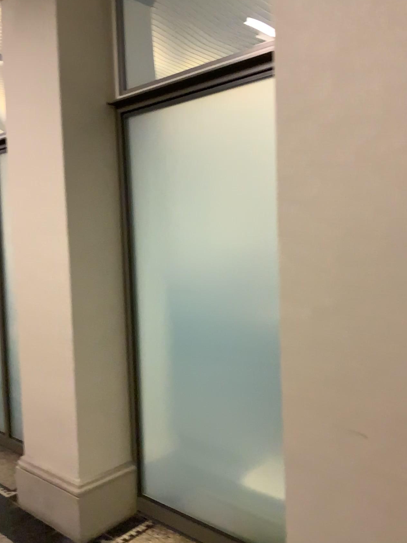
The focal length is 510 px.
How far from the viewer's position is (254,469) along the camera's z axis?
2259mm

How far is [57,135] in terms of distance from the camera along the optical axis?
2.52m

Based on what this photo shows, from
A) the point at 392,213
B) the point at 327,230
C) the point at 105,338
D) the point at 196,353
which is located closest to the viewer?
the point at 392,213

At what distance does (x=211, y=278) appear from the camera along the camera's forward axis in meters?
2.36

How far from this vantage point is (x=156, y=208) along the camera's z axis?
2569 millimetres

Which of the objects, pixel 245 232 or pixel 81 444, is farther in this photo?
pixel 81 444

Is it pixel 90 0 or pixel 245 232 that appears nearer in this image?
pixel 245 232

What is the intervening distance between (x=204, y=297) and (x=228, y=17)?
123cm

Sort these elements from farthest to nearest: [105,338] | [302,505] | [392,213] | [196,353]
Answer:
[105,338]
[196,353]
[302,505]
[392,213]

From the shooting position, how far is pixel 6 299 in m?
3.69

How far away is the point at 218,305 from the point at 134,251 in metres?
0.65

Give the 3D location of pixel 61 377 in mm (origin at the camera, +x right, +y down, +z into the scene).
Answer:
(-718, 536, 2620)

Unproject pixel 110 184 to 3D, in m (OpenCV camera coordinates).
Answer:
(-0.49, -0.46, 2.70)

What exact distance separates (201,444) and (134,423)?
0.53 metres

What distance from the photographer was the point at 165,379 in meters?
2.58

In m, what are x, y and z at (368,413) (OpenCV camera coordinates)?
(0.48, 0.42, 1.51)

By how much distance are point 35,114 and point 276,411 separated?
1841 millimetres

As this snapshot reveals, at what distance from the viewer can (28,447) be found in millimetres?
2908

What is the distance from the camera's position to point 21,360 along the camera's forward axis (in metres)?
2.80

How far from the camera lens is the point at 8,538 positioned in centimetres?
258

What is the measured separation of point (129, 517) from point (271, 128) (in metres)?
2.12

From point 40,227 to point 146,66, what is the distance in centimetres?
97

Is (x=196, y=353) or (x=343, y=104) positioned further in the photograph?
(x=196, y=353)
